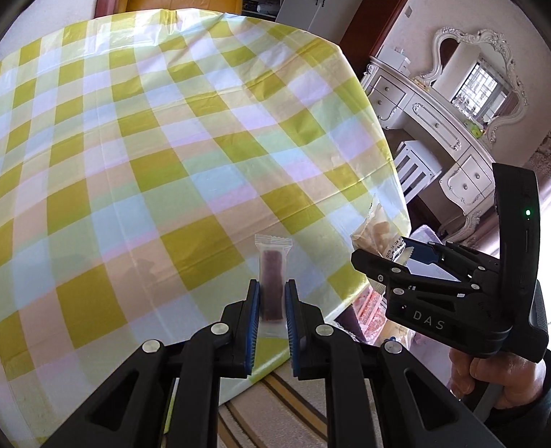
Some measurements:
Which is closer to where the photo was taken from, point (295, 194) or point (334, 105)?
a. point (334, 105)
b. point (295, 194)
b
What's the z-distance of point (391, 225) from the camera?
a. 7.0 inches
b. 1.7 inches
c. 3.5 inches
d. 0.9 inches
a
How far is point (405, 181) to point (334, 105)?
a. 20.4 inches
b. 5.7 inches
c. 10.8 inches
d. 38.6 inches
d
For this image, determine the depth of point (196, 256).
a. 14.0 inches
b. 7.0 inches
b
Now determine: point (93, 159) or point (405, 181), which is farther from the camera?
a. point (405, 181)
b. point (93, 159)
a
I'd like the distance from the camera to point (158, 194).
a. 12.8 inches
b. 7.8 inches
b
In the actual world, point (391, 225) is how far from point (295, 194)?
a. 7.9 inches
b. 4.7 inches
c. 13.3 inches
b
